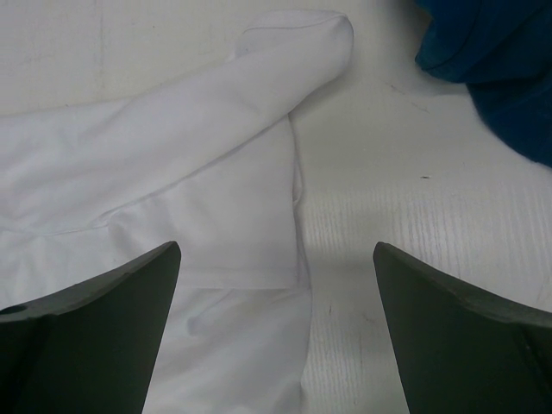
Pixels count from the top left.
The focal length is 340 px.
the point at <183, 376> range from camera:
0.278 m
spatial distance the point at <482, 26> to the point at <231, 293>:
0.242 m
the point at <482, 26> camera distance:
0.176 m
